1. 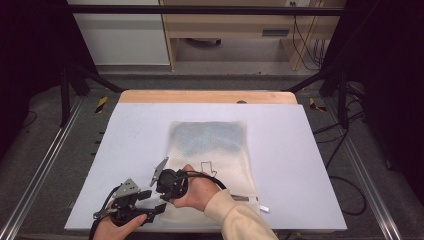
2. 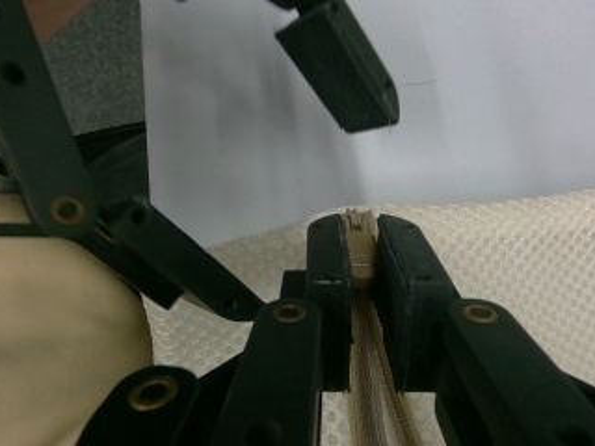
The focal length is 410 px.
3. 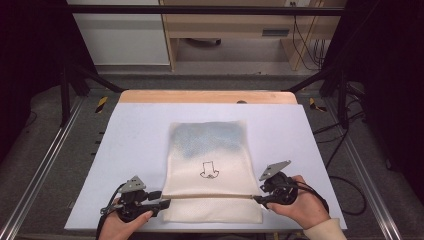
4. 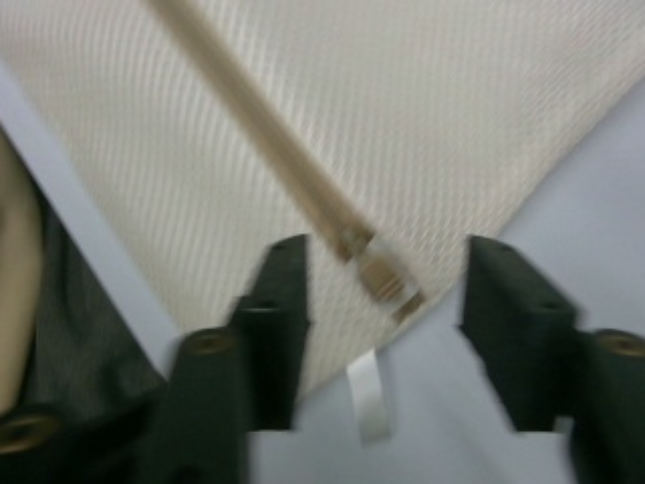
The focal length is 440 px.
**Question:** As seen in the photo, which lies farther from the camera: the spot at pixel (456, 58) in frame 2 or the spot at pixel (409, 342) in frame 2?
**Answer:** The spot at pixel (456, 58) in frame 2

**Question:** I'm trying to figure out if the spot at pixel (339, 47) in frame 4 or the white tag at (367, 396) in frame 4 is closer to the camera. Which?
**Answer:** The white tag at (367, 396) in frame 4

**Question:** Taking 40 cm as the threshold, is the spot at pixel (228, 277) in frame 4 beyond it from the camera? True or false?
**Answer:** False

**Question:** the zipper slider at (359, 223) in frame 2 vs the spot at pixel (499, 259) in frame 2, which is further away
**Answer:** The spot at pixel (499, 259) in frame 2

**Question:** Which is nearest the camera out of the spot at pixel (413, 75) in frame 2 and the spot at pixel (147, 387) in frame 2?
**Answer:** The spot at pixel (147, 387) in frame 2

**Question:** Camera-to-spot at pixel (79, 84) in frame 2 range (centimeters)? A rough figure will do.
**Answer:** 86 cm

